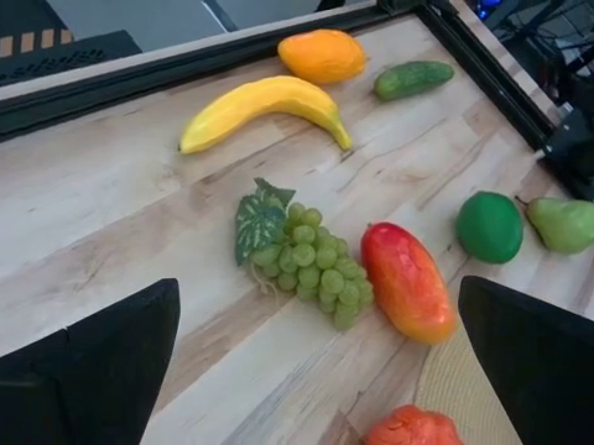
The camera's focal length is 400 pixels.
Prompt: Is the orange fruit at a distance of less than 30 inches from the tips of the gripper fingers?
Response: yes

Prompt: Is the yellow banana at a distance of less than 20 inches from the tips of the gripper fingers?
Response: yes

